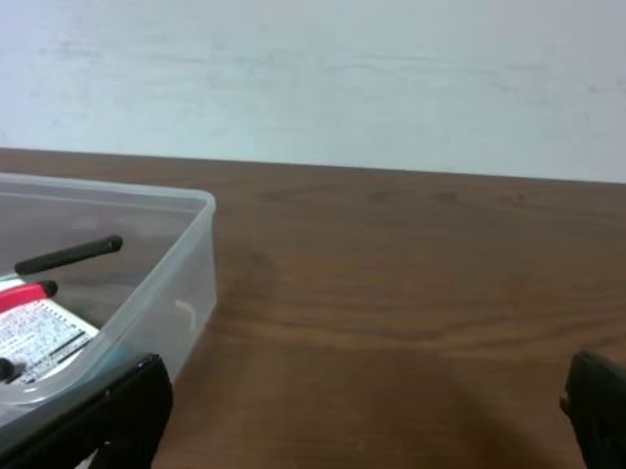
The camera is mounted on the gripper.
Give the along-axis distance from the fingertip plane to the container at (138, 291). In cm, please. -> 12 cm ahead.
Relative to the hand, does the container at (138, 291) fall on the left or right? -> left
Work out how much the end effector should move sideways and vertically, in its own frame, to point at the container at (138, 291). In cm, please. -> Shift 12 cm to the left and 5 cm down.
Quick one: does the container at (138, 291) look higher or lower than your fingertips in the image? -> The container at (138, 291) is higher in the image.
